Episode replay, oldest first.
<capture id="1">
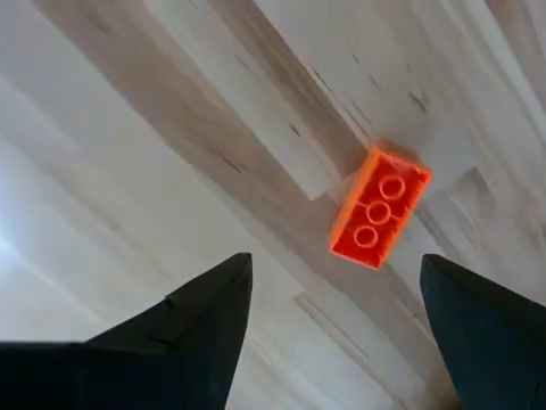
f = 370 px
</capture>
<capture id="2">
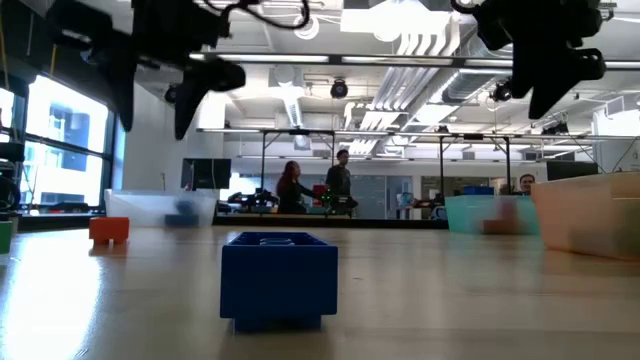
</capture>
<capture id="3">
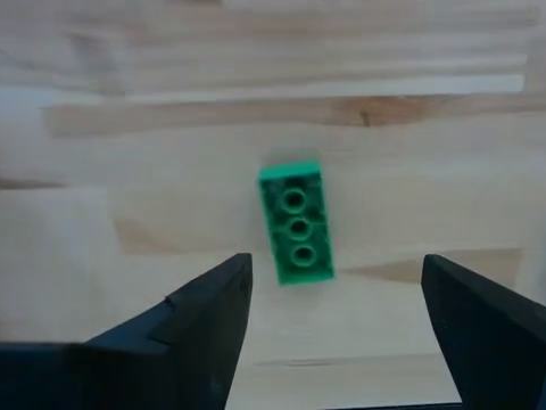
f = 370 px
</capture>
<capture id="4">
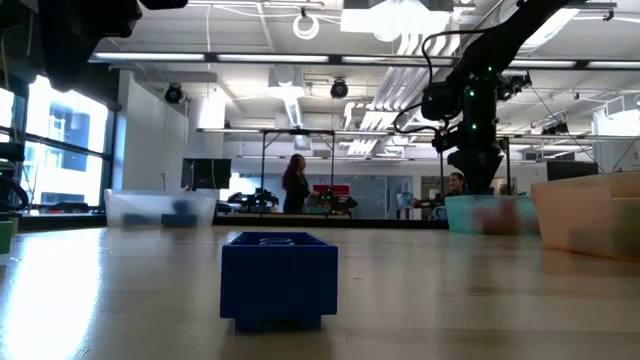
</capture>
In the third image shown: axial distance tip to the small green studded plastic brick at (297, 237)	89 mm
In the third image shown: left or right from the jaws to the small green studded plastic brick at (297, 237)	Left
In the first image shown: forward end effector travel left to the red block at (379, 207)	100 mm
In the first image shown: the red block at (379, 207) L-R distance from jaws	Right 29 mm
